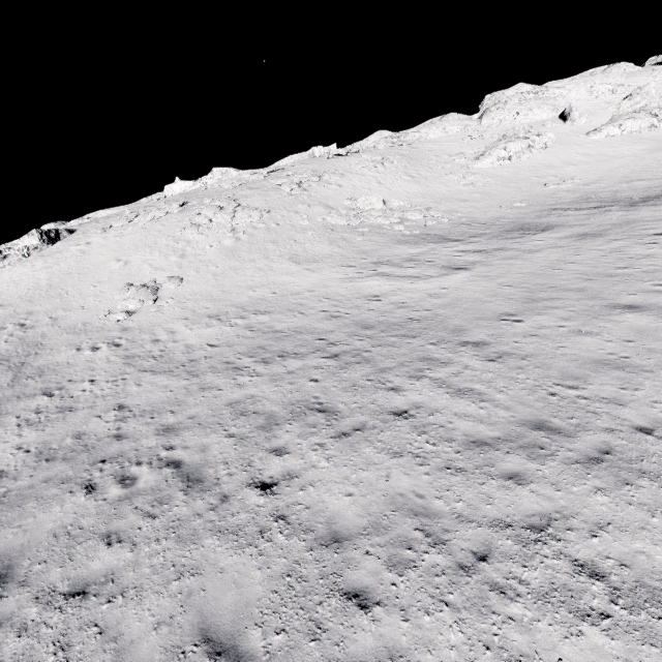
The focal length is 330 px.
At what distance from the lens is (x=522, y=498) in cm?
691

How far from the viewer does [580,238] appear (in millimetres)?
20531

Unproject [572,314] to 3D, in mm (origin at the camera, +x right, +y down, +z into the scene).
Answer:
(9492, -630, 13008)

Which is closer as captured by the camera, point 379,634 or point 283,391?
point 379,634

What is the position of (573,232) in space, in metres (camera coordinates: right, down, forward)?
(16.08, -6.55, 21.94)

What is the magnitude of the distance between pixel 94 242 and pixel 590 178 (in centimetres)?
5039

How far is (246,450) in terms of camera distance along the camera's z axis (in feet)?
30.7

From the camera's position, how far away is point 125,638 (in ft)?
18.8

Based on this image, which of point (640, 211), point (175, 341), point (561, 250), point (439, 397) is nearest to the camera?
point (439, 397)

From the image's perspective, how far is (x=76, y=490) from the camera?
9102 mm

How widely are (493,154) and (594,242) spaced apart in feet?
87.1

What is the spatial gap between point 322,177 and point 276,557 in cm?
3839

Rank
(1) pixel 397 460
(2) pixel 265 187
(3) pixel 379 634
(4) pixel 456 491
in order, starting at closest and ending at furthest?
(3) pixel 379 634
(4) pixel 456 491
(1) pixel 397 460
(2) pixel 265 187

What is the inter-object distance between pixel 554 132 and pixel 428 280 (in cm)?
4368

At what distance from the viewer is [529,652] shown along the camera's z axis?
4855mm

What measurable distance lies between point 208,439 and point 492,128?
198ft

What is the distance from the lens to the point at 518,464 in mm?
7633

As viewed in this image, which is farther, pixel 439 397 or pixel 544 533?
pixel 439 397

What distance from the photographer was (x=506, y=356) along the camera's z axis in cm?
1132

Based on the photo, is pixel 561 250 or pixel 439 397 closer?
pixel 439 397

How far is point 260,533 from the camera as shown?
7.09 m

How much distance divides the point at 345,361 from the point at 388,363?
1.64m

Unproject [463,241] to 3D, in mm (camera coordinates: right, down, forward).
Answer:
(9575, -6445, 23844)
